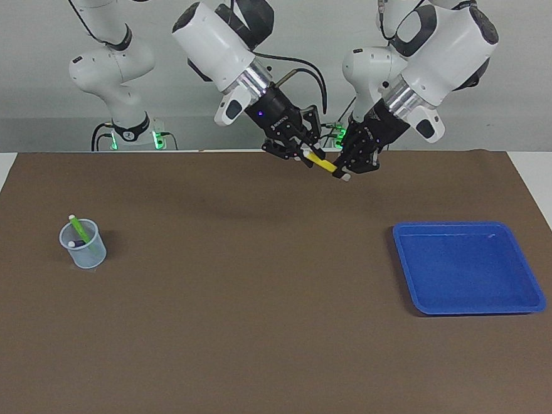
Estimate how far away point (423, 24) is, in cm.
62.1
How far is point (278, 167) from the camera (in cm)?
120.4
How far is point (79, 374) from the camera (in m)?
0.84
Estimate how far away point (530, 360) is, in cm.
87.1
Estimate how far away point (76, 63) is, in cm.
105.7
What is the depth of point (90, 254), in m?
0.98
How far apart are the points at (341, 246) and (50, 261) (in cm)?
76.6
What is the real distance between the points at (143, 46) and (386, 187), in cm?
82.7
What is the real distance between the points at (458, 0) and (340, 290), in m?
0.66
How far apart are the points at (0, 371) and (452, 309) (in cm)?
103.9
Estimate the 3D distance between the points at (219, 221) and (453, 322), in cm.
64.2
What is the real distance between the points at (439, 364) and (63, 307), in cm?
88.1
